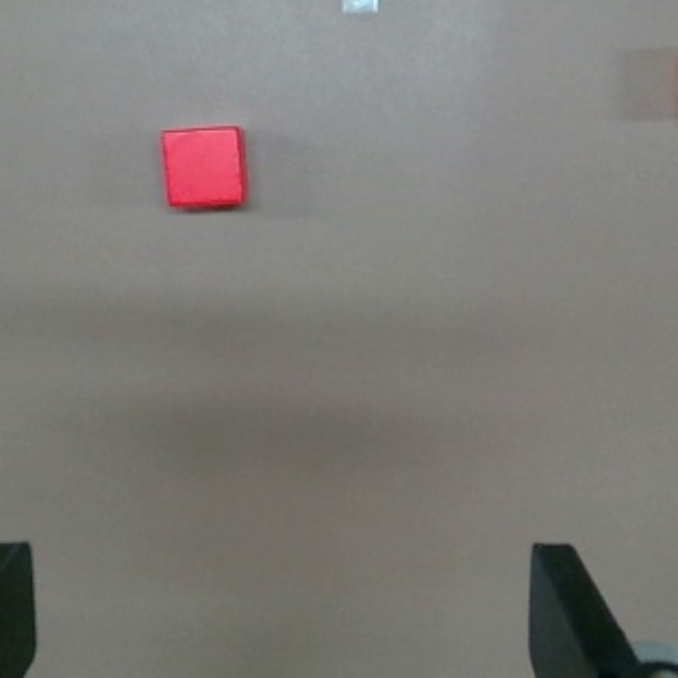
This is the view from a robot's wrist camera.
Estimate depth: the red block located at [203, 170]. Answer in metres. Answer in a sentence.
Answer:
Seen from the camera, the red block located at [203, 170] lies at a depth of 0.531 metres.
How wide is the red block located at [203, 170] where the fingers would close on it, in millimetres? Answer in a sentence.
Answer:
To fit around the red block located at [203, 170], the fingers should spread 52 millimetres.
